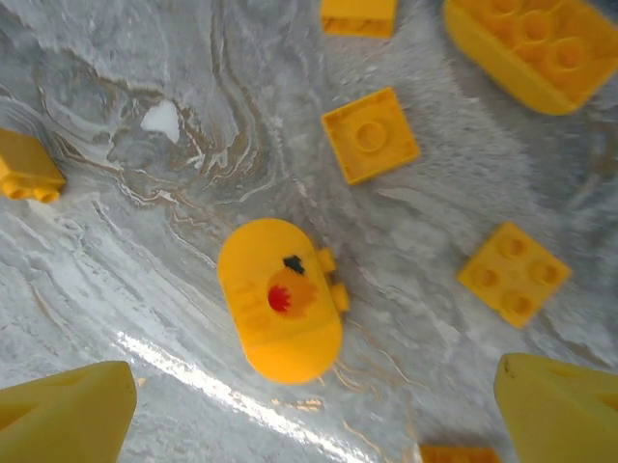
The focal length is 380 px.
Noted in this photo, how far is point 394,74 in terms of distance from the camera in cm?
16.8

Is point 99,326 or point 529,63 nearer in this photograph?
point 529,63

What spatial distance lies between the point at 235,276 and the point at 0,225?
0.144 meters

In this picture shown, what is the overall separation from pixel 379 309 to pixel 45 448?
12.7 cm

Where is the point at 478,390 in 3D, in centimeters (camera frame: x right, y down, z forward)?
(7.2, 6.8, 16.0)

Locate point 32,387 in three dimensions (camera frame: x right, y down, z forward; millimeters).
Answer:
(-56, 31, 75)

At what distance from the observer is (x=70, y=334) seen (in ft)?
0.616

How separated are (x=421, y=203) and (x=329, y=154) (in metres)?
0.046

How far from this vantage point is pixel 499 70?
151mm

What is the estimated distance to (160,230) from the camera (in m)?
0.182

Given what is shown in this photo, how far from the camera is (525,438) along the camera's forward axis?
0.082m

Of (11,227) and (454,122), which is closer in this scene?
(454,122)

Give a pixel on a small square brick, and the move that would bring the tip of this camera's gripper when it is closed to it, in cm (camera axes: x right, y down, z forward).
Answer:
(370, 134), offset (2.4, -7.6, 6.5)

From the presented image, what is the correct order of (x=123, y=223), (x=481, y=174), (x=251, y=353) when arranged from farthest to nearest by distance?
(x=123, y=223) → (x=481, y=174) → (x=251, y=353)

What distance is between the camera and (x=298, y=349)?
139 millimetres

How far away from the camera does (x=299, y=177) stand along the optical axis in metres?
0.173

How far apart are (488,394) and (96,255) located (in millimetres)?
194

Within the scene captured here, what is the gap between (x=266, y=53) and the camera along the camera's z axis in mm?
177
